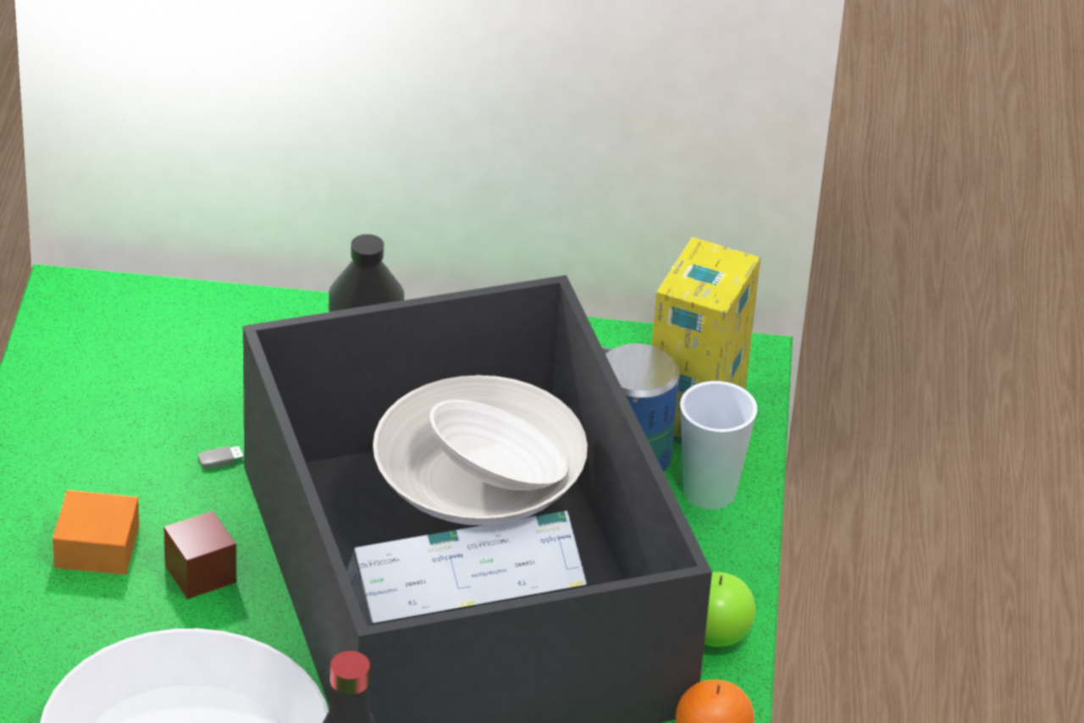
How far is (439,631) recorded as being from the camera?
277.3 centimetres

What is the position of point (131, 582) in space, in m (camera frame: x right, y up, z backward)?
(-0.361, -0.195, -3.025)

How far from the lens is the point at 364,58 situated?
3205 mm

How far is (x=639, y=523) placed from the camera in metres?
2.98

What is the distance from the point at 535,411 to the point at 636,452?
15.3cm

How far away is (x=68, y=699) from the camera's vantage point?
9.407 feet

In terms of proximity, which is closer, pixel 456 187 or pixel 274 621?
pixel 274 621

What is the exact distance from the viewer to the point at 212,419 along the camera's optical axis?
10.483 feet

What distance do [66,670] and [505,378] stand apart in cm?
49.9

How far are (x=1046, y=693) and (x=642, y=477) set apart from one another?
1458 mm

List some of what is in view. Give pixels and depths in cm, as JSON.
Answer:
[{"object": "box", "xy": [96, 532], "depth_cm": 301.9}]

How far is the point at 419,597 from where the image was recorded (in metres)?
2.93

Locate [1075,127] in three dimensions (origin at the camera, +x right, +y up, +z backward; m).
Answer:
(0.804, 0.353, -5.180)

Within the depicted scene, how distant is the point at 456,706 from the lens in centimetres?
283.6

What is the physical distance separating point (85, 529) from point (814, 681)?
4.799 feet

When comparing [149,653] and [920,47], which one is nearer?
[149,653]

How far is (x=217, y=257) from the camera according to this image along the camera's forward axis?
3.38 metres

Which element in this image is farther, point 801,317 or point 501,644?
point 801,317
